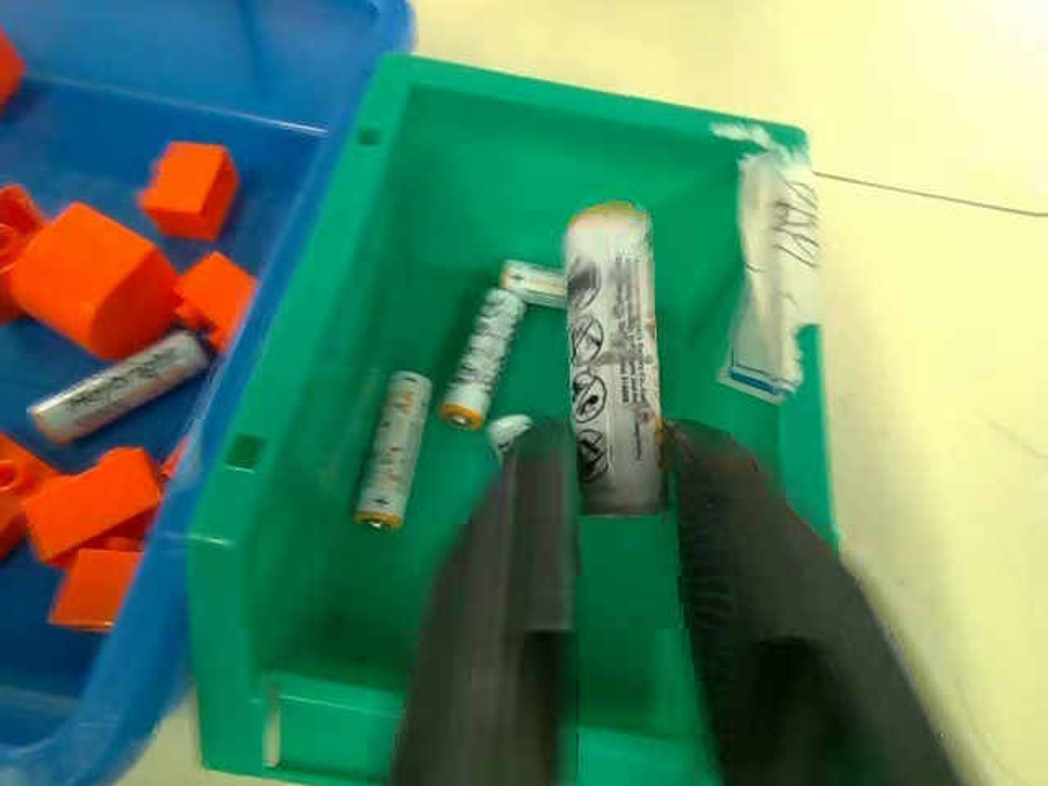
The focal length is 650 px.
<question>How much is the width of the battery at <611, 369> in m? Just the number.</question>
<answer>0.015</answer>
